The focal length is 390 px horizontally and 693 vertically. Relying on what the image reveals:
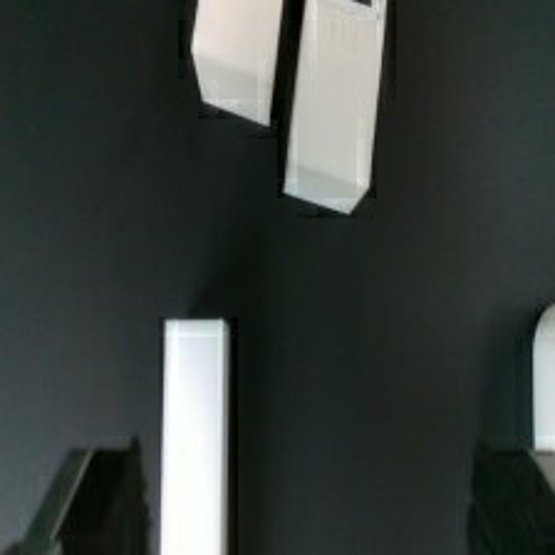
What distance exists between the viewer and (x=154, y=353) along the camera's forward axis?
0.168 meters

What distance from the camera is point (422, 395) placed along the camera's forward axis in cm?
17.4

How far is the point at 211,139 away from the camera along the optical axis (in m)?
0.175

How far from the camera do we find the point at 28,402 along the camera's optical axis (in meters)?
0.163

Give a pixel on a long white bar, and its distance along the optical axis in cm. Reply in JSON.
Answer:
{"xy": [194, 434], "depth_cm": 13.8}

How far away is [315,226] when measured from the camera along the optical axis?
176mm

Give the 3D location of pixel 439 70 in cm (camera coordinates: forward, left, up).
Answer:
(18.4, -7.4, 5.3)

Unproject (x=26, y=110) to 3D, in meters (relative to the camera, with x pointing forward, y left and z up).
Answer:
(0.170, 0.111, 0.040)

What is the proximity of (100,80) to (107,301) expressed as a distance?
5.5 cm

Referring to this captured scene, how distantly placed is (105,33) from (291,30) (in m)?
0.083

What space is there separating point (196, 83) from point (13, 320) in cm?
9.6

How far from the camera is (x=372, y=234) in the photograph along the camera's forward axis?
0.177 m

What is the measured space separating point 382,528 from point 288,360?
57 millimetres

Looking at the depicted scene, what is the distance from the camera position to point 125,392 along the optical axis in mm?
166

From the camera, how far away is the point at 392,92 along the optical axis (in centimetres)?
18.2
